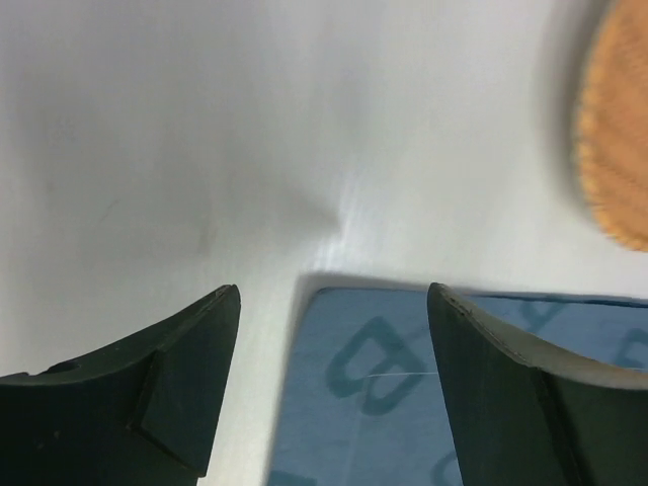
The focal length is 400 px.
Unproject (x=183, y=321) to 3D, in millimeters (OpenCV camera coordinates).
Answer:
(-38, 21, 104)

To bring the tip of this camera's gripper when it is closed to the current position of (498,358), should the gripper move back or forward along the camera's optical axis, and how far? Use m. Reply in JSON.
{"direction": "back", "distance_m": 0.065}

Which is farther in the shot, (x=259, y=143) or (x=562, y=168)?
(x=562, y=168)

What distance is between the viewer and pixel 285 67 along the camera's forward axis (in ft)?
0.49

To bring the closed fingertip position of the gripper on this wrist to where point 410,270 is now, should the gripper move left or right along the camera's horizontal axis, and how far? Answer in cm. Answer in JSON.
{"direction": "right", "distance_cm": 4.0}

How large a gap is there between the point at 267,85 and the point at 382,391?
0.17 m

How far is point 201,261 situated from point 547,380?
133mm

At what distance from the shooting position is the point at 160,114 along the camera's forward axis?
141mm

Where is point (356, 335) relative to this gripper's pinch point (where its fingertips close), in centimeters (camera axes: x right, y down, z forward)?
(1.3, 2.7, 5.0)

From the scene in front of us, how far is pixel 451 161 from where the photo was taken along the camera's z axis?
187mm

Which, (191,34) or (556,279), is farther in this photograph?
(556,279)

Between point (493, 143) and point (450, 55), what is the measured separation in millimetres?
48

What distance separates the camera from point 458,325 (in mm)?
112

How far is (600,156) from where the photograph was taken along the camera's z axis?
0.656 feet

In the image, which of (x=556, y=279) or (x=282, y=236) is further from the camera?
(x=556, y=279)

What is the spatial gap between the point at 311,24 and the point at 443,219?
0.11 metres

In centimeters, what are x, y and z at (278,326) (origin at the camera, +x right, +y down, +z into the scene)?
(-2.3, 3.8, 18.4)

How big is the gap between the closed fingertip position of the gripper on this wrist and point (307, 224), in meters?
0.04

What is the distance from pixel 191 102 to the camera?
0.470 feet

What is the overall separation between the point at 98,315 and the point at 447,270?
0.531ft

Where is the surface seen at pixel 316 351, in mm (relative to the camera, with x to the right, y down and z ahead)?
(-6, 53, 195)

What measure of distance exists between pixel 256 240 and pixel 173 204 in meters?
0.04

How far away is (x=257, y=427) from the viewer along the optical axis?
198 millimetres

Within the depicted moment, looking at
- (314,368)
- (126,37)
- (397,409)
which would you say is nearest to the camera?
(126,37)

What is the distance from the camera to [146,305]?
16.1 centimetres

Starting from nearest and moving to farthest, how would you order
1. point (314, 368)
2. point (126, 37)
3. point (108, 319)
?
point (126, 37) → point (108, 319) → point (314, 368)

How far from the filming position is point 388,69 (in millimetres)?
163
